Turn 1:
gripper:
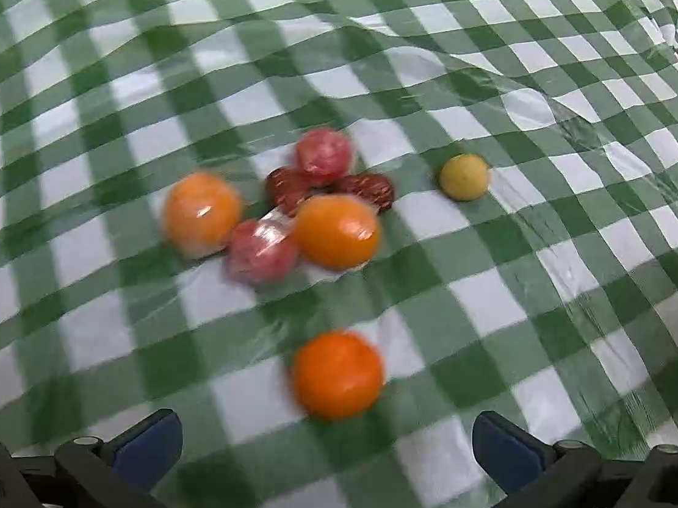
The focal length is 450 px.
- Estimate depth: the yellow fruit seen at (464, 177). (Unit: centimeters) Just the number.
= 23.5
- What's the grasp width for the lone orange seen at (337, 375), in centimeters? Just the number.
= 3.9
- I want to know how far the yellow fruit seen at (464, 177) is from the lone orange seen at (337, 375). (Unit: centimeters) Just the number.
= 13.4
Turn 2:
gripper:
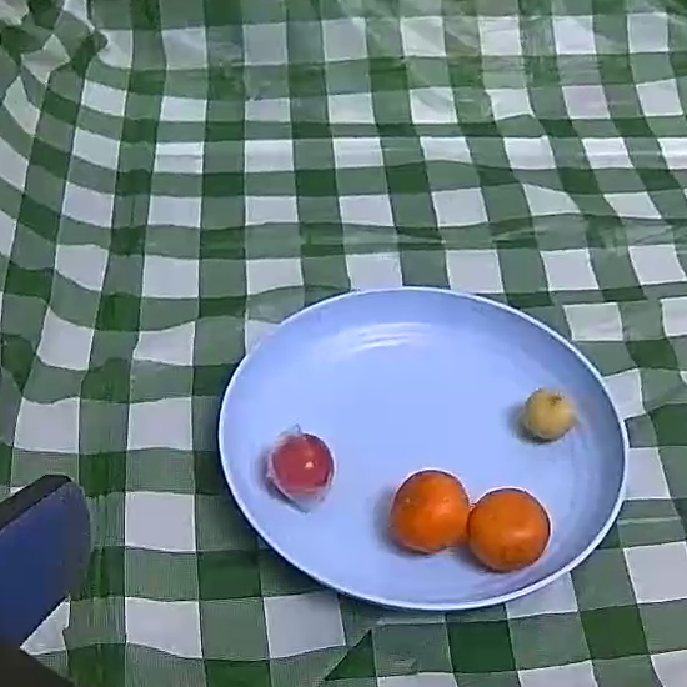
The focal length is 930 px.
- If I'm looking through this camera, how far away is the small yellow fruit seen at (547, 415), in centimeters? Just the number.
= 46.4
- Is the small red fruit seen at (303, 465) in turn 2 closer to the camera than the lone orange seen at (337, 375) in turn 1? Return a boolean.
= false
